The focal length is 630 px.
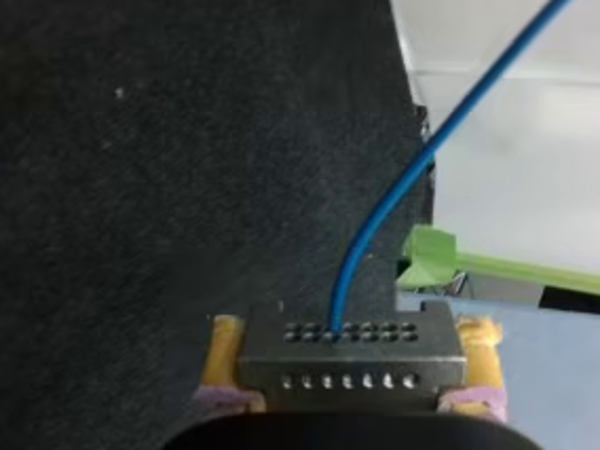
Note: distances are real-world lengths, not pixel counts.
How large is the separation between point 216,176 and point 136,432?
163mm

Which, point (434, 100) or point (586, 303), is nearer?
point (434, 100)

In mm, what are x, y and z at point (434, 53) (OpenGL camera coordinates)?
(110, 141, -523)

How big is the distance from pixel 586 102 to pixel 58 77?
0.362 metres

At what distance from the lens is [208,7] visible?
0.415 meters

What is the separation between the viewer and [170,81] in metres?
0.392

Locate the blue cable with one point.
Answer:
(387, 205)

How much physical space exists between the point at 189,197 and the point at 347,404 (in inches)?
11.47

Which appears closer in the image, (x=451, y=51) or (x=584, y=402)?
(x=451, y=51)

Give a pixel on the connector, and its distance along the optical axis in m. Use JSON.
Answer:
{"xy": [351, 347], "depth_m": 0.112}

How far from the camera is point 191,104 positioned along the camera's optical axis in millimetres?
400

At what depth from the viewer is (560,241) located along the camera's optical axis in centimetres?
56.1

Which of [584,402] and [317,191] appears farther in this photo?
[584,402]

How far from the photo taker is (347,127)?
0.509m

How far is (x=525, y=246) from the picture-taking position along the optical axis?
1.921 ft

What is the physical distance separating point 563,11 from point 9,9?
1.140ft

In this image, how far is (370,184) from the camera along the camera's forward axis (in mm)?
534

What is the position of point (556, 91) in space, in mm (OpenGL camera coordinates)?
(196, 102, -479)

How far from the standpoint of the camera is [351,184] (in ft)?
1.667
